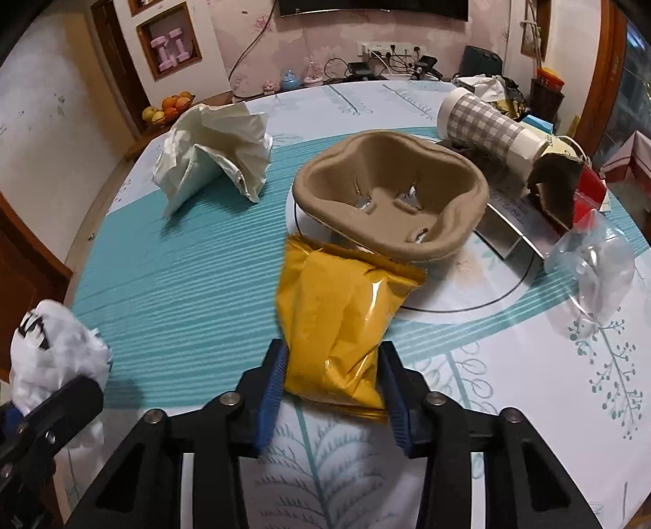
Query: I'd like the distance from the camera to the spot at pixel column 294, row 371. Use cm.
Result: The spot at pixel column 294, row 371 sits about 10.9 cm away.
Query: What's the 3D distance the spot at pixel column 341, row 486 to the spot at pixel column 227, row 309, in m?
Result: 0.116 m or so.
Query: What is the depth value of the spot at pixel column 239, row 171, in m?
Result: I'd say 0.195 m.
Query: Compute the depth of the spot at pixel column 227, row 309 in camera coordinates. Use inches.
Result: It's about 5.9 in away.
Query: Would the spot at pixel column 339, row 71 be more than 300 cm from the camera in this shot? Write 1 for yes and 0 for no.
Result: 0
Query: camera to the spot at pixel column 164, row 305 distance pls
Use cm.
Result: It's about 15.5 cm away.
